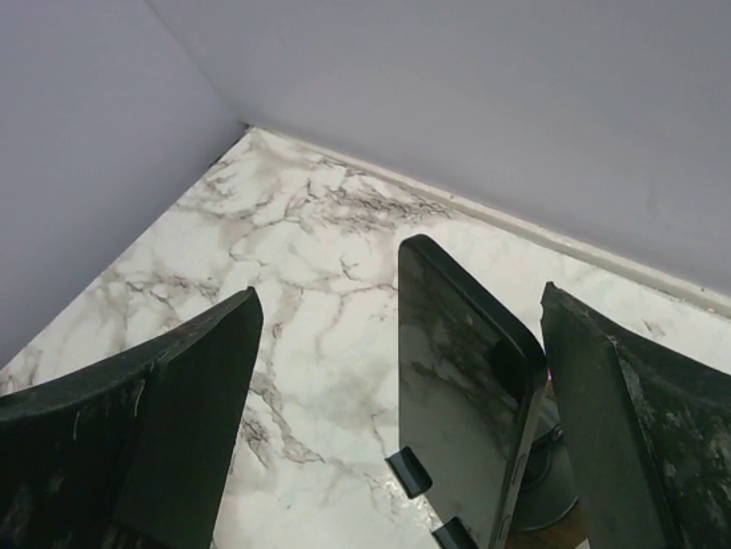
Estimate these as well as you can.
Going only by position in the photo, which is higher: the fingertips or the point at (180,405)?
the fingertips
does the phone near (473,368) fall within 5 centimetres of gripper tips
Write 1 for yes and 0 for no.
1
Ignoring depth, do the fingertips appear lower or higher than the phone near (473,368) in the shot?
higher
